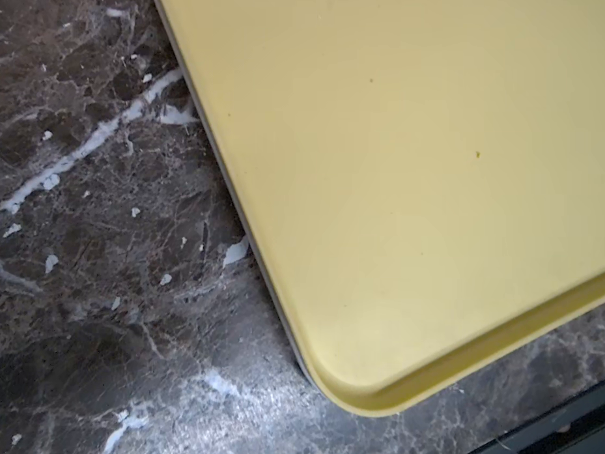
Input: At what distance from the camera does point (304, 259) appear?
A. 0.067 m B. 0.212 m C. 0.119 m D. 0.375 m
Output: B
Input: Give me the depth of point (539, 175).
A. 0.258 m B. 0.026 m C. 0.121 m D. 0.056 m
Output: A
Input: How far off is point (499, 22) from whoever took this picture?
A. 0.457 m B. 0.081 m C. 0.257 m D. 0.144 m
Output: C
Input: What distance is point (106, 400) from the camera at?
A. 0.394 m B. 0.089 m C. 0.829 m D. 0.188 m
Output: D
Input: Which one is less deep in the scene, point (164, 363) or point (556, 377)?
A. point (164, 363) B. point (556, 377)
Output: A
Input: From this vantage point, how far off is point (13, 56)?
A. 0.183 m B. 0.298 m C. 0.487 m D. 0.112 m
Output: A
